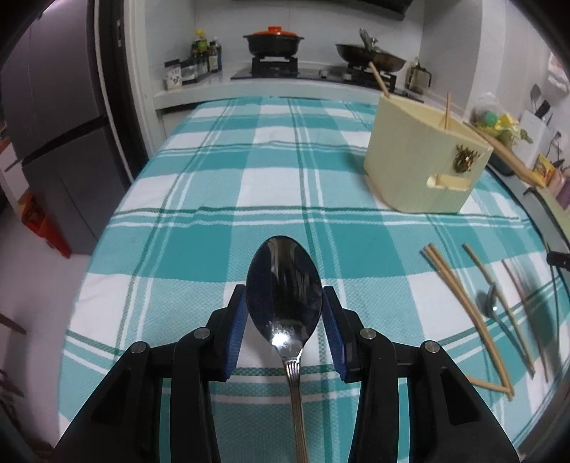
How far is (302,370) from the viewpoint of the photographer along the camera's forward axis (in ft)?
0.45

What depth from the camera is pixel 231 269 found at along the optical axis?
192mm

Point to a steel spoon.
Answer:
(283, 281)

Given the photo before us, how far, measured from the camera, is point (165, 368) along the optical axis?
6.0cm

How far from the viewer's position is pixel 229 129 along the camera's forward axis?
1.319ft

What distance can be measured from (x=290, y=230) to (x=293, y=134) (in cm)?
24.5

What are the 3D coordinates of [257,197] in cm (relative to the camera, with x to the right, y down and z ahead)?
(-3.1, -4.6, 25.8)

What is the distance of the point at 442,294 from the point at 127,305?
1.005 feet

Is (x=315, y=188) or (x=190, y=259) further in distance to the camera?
(x=315, y=188)

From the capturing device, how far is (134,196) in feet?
0.84

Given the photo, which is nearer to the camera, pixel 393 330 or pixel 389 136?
pixel 393 330

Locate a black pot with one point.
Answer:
(273, 39)

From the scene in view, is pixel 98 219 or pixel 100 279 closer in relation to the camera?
pixel 100 279

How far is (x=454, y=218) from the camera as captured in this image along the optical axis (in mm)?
255

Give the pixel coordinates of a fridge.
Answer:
(53, 135)

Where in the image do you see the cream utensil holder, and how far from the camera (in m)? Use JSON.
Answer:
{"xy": [423, 156], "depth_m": 0.192}

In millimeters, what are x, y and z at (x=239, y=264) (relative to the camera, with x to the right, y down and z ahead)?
(-40, 26, 197)

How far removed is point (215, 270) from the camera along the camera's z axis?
19.1cm

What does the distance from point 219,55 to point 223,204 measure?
1.03 metres

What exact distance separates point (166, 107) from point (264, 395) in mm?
753

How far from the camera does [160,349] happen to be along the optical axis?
6.8 cm
